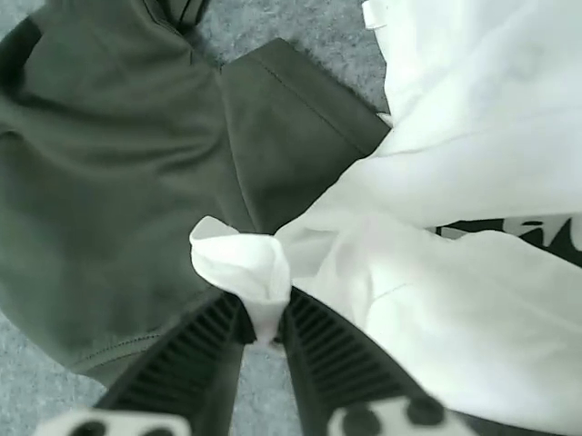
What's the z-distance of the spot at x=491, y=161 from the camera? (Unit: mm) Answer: 178 mm.
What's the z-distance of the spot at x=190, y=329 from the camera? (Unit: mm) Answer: 104 mm.
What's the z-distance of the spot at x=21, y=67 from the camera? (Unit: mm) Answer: 275 mm.
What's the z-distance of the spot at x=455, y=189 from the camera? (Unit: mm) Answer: 181 mm.
